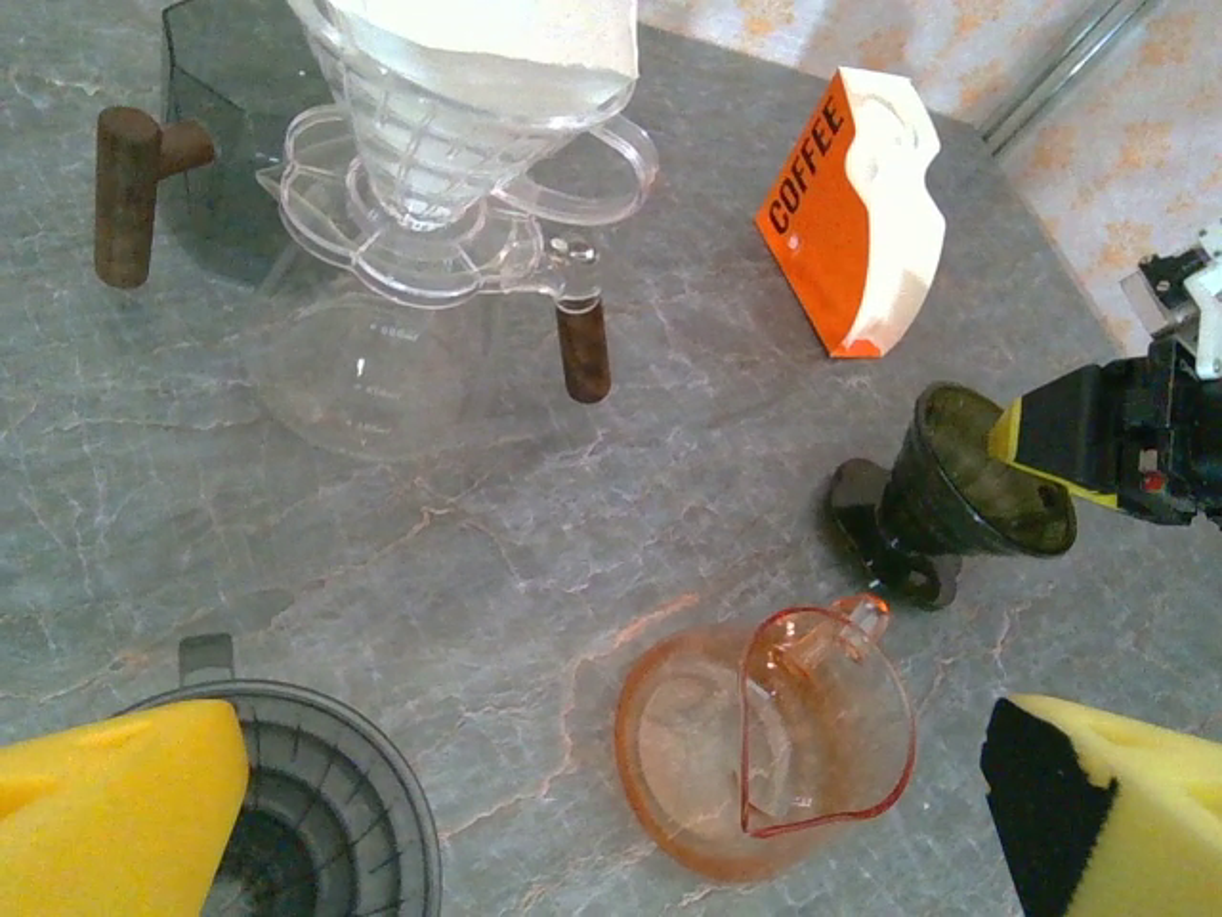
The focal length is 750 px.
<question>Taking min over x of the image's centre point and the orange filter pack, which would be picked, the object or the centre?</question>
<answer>the centre</answer>
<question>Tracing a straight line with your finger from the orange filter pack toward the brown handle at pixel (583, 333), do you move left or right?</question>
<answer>left</answer>
